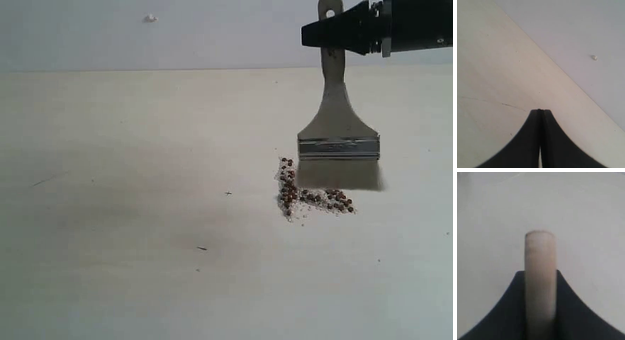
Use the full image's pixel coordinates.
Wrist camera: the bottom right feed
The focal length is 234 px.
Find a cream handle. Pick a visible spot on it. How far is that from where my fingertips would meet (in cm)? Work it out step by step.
Where the fingertips would meet: at (537, 288), depth ≈ 12.0 cm
Cream handle: at (540, 269), depth ≈ 8.4 cm
Ahead = object depth − fingertip depth = 8.4 − 12.0 = -3.6 cm
Right of the fingertips ≈ 0.1 cm
Down from the fingertips ≈ -1.7 cm
Total distance = √(ahead² + right² + down²) = √((-3.6)² + 0.1² + (-1.7)²) = 4.0 cm
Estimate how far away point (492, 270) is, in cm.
57.2
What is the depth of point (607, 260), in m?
0.44
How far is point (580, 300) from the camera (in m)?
0.09
